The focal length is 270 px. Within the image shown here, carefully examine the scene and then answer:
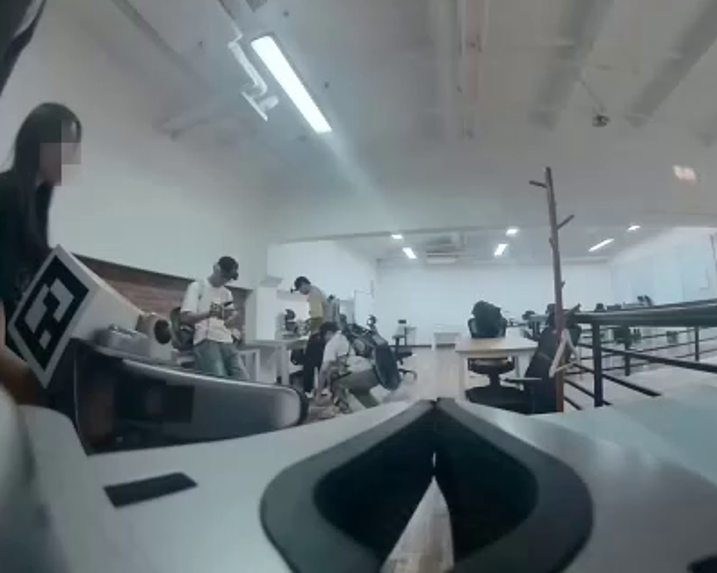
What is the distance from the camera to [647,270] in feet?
9.843

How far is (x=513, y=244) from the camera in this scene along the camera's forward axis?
13.920 feet

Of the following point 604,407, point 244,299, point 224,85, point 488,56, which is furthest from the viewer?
point 244,299

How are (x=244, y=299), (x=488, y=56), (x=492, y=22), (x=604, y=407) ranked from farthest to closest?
1. (x=244, y=299)
2. (x=488, y=56)
3. (x=492, y=22)
4. (x=604, y=407)

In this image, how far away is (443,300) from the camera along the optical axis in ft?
15.684

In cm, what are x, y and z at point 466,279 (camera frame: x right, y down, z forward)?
(192.4, -11.7, 463.1)

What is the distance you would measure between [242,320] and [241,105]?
2.852m

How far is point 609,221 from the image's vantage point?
2.779m

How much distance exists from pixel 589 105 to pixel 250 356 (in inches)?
210.27

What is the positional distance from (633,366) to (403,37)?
195.65 inches

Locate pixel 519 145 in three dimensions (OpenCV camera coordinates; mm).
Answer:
(2227, -2069, 3165)

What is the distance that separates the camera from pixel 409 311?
500.0 centimetres

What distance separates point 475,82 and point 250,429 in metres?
3.457

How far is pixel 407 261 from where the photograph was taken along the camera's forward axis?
5037 millimetres

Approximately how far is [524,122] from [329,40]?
107.95 inches

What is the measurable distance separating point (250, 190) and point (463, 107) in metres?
3.264

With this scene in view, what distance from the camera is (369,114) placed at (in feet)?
10.486

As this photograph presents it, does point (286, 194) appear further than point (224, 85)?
Yes

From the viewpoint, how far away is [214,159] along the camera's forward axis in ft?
11.534

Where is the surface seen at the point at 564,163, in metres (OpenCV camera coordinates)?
(2.878, -1.799, 2.945)

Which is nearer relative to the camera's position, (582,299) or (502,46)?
(502,46)

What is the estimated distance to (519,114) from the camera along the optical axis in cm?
280.8

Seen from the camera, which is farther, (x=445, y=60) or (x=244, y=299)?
(x=244, y=299)
